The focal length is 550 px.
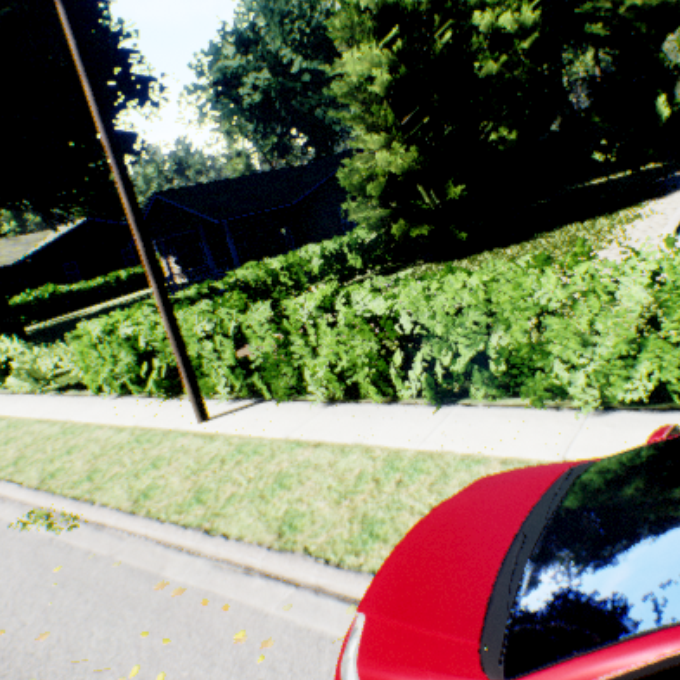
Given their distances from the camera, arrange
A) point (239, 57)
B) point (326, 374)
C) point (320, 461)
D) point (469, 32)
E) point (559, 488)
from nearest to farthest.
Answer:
1. point (559, 488)
2. point (320, 461)
3. point (326, 374)
4. point (469, 32)
5. point (239, 57)

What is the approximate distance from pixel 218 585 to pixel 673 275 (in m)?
5.29

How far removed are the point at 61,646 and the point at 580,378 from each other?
5.70 metres

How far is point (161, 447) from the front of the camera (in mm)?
9283

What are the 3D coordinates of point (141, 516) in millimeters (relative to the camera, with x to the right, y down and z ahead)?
(-2343, 2065, 7170)

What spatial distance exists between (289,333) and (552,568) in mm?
7437

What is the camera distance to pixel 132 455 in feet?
30.5

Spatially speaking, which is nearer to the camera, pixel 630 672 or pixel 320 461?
pixel 630 672

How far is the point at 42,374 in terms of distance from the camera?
52.6ft

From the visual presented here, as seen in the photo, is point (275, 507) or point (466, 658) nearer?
point (466, 658)

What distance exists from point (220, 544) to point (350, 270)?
49.4 ft

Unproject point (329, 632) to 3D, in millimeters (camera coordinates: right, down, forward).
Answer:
(-53, 2225, 4553)

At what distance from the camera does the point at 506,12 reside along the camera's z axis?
1091 inches

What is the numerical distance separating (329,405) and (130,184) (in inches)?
185

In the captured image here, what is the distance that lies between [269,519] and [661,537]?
14.8 feet

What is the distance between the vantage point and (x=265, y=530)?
601cm

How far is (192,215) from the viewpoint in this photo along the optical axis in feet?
93.7

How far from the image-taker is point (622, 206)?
2101 cm

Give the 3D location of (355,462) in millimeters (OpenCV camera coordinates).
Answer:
(216, 1431, 6812)

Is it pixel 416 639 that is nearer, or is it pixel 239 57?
pixel 416 639

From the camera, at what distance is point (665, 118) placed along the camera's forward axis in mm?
29189

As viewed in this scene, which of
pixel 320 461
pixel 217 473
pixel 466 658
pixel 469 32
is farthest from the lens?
pixel 469 32

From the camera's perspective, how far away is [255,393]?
10.9m
